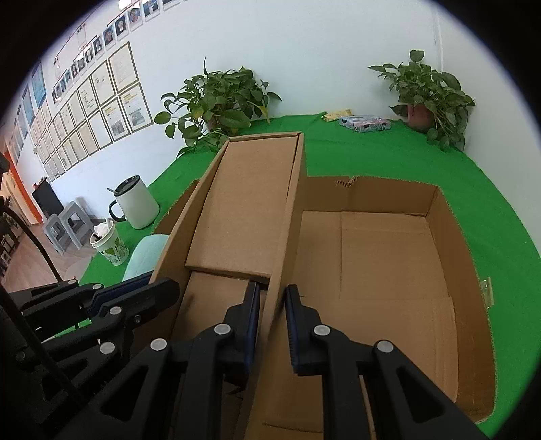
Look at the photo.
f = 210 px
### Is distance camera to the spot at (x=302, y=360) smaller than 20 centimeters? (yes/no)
Yes.

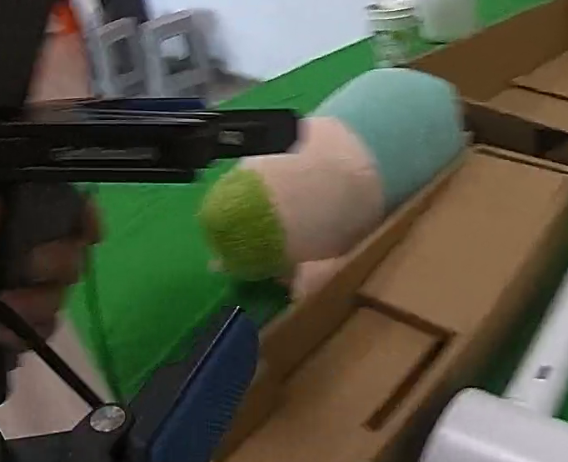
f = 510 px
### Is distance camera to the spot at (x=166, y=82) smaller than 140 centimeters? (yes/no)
No.

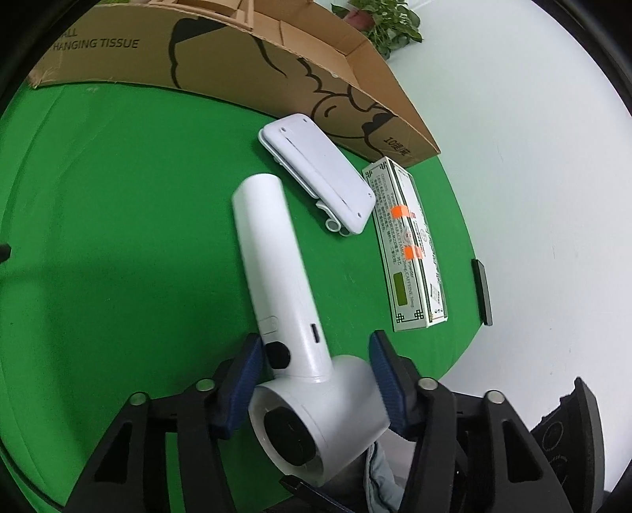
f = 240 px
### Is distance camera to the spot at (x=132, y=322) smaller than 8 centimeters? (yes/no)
No.

